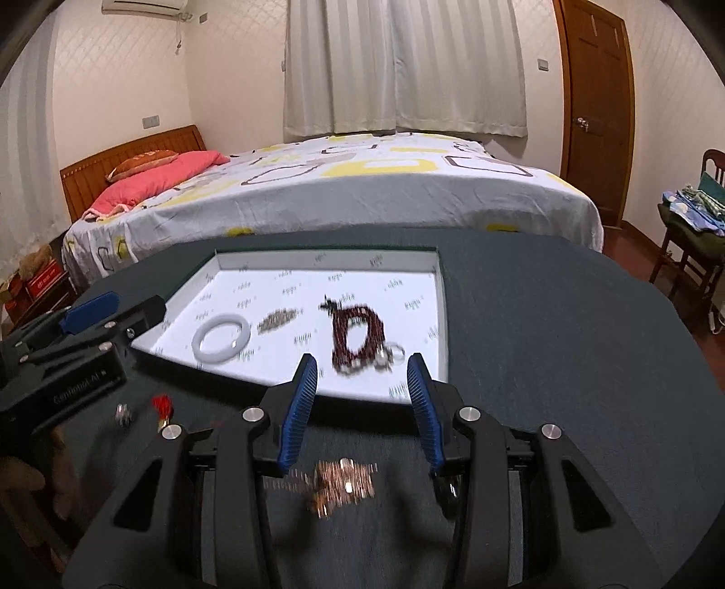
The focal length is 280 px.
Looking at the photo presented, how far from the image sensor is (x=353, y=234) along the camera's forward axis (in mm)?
502

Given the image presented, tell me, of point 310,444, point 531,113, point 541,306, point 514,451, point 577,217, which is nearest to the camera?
point 514,451

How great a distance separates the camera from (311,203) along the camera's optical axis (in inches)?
21.71

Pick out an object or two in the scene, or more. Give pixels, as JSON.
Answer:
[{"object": "rose-gold link bracelet", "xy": [342, 490]}]

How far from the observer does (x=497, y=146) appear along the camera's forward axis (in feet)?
5.15

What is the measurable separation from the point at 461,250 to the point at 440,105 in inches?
61.53

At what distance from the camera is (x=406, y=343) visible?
0.25 meters

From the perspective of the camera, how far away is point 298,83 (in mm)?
1463

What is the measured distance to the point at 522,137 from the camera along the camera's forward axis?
149.0 cm

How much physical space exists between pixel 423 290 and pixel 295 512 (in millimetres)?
252

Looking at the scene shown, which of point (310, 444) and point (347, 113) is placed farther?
point (347, 113)

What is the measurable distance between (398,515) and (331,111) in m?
2.00

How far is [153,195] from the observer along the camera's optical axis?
0.97 meters

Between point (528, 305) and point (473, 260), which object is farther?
point (473, 260)

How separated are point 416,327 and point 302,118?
6.188 ft

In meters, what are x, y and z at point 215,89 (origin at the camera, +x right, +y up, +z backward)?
(-1.163, 1.603, -1.547)

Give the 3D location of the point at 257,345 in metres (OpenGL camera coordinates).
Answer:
(-0.104, -0.053, -0.259)

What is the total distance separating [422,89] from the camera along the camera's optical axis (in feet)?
4.58
